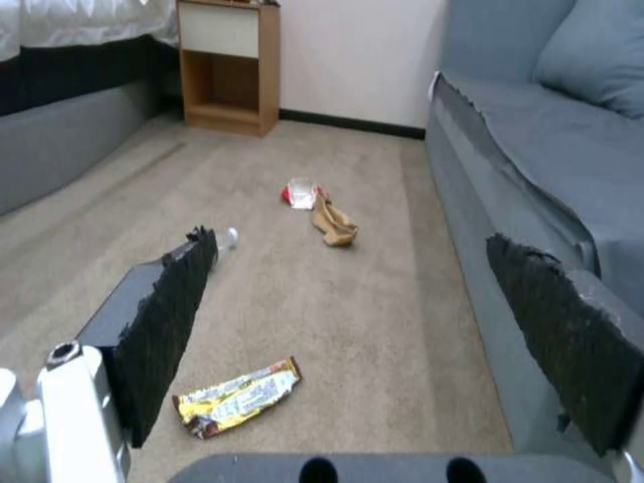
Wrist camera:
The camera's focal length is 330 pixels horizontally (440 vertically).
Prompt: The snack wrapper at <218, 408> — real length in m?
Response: 0.188 m

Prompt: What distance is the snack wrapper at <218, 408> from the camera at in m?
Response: 0.511 m

